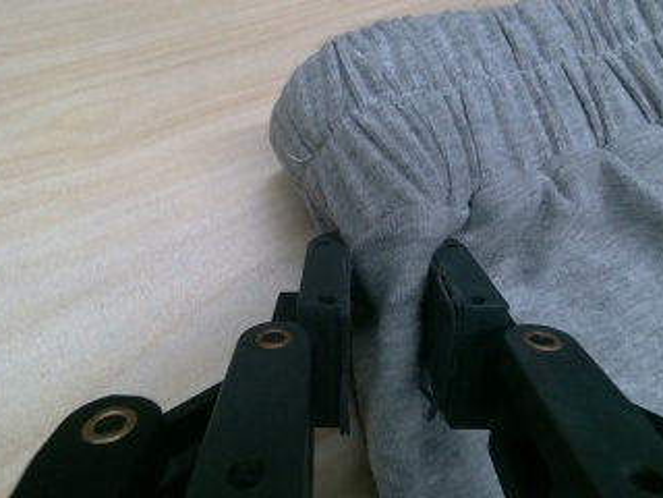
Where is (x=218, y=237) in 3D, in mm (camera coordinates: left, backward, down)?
(30, -119, -3)

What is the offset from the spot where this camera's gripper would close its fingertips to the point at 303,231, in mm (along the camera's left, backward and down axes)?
(21, -9, -12)

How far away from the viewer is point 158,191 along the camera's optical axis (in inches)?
4.82

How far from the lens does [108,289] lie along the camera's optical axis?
10.9 centimetres

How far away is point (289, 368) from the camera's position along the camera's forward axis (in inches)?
2.52

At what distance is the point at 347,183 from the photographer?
0.315 feet

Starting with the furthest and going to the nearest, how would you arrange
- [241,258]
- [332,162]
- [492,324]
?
[241,258], [332,162], [492,324]

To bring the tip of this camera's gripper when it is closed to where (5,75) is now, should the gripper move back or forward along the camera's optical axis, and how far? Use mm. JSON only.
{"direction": "forward", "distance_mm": 18}

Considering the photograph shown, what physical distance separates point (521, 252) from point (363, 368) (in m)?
0.06

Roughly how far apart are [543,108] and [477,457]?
3.62 inches

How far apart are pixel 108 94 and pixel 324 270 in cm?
9.4

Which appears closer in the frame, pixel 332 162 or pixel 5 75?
pixel 332 162

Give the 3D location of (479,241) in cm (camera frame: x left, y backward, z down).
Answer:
(-3.6, -10.8, -0.2)

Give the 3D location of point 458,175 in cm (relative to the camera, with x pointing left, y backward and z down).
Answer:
(-3.0, -10.4, -1.7)

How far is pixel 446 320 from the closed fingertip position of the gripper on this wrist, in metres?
0.04

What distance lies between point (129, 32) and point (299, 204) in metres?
0.08

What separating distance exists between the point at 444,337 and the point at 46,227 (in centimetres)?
10.0

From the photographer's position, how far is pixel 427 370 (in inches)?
3.40

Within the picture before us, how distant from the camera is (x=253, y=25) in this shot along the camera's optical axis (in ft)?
0.51

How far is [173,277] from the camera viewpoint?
113mm

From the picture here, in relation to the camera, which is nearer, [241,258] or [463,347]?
[463,347]

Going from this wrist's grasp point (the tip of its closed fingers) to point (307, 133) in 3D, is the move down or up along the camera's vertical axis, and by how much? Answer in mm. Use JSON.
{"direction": "up", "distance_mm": 33}

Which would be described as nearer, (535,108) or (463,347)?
(463,347)

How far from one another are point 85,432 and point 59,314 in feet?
0.19

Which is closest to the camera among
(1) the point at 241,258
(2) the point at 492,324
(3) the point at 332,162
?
(2) the point at 492,324

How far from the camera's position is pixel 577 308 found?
106mm

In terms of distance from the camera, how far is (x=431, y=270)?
0.09m
